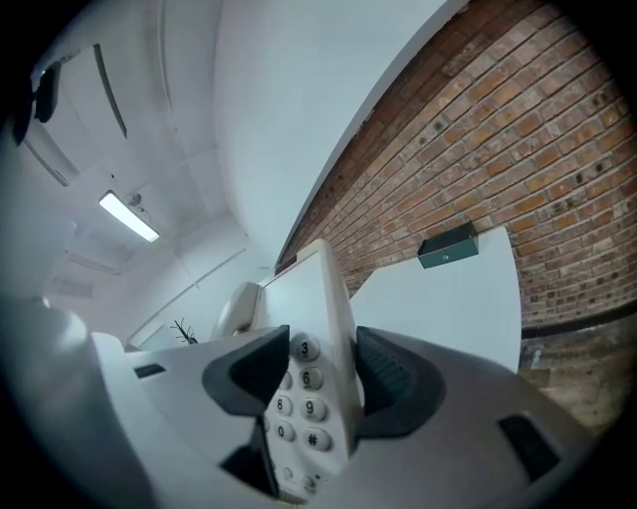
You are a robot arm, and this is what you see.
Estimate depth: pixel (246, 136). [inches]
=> 40.1 inches
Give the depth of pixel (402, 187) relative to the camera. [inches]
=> 24.3 inches
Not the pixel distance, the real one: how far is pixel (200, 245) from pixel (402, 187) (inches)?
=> 141.9 inches
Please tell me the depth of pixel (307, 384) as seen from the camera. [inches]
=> 3.3 inches
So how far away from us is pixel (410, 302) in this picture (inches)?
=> 20.8 inches
